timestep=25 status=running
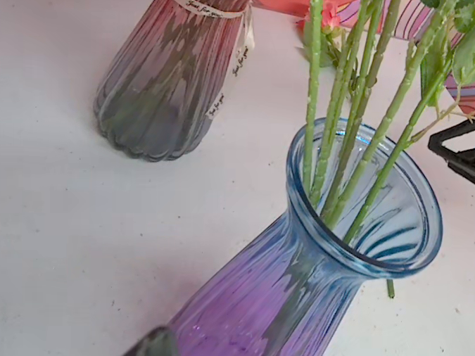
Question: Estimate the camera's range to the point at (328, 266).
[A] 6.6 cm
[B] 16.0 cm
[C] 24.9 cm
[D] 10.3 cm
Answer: C

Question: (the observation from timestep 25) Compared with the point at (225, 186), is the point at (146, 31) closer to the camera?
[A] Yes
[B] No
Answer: A

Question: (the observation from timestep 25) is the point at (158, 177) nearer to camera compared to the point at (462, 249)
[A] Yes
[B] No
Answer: A

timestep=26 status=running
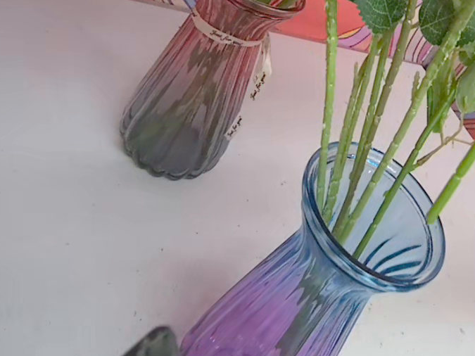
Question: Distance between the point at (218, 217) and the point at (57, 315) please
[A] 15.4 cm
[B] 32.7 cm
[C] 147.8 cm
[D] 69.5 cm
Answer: A

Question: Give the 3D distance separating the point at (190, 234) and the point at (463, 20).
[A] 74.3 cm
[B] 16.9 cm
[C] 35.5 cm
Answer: C

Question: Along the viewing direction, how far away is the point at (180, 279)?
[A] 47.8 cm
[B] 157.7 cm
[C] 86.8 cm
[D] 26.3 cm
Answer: A

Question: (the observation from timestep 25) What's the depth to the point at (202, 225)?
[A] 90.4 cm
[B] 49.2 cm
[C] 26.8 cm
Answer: B

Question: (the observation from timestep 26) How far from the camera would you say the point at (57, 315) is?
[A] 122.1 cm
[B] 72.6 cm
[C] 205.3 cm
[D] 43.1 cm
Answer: D

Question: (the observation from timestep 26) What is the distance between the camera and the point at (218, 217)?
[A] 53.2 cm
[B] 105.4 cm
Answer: A

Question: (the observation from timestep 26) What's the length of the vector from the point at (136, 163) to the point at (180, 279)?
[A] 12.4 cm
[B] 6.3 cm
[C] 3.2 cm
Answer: A

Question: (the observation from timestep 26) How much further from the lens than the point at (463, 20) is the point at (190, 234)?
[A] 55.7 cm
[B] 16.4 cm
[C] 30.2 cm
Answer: C

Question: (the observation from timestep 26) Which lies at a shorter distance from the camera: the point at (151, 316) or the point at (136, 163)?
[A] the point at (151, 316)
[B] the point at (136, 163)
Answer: A

